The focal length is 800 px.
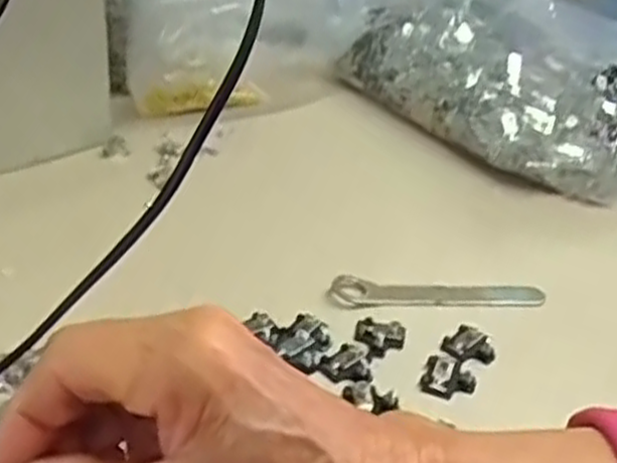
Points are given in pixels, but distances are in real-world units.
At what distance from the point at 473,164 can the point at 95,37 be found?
263mm

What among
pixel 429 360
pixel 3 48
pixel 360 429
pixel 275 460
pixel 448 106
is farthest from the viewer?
pixel 448 106

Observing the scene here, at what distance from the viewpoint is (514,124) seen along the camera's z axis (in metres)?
0.546

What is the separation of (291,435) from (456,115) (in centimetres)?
39.1

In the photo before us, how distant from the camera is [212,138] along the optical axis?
0.559 m

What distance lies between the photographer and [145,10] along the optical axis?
611 mm

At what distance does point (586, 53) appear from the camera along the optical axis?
0.573 meters

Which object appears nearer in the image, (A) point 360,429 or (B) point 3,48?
(A) point 360,429

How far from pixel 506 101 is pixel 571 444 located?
0.348m

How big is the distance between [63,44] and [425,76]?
25.3 centimetres

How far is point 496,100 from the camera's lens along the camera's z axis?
0.568 m

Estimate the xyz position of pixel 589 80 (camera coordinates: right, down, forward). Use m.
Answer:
(0.214, -0.115, 0.606)

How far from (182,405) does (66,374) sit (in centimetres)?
3.4

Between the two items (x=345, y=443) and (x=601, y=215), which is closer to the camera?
(x=345, y=443)

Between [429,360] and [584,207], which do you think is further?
[584,207]

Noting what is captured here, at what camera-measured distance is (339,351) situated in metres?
0.388

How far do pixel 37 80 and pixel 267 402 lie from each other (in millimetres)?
369

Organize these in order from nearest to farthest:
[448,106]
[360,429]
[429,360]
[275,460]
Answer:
[275,460]
[360,429]
[429,360]
[448,106]

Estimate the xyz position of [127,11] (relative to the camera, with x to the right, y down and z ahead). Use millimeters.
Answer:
(-136, -166, 611)

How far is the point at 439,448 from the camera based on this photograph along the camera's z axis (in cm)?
24.2

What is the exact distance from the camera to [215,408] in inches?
8.34

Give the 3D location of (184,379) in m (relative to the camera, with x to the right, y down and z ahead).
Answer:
(-0.032, 0.039, 0.211)

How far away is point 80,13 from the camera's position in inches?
19.75
